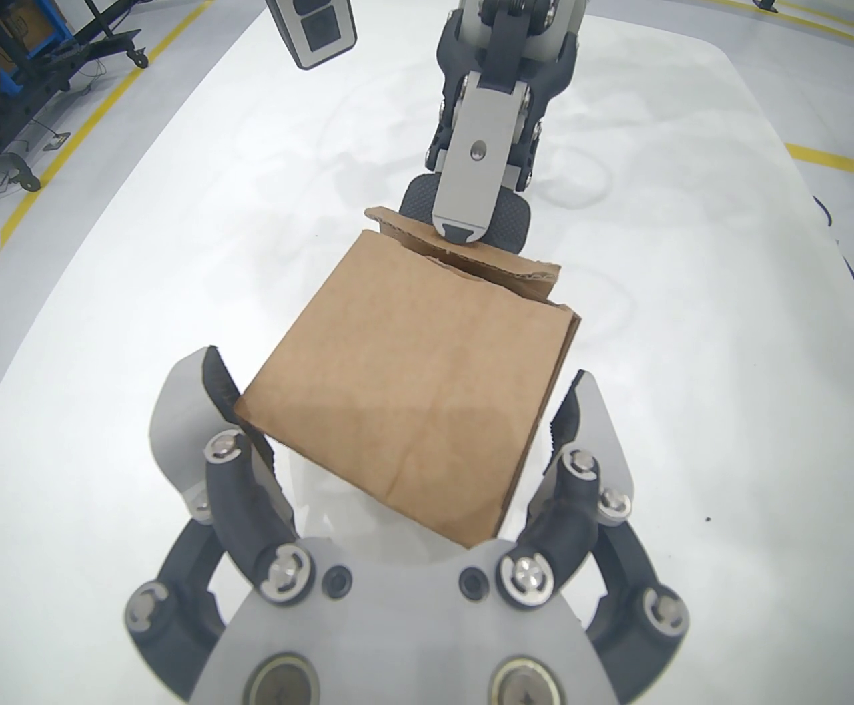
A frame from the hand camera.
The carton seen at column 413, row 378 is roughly 8.3cm across.
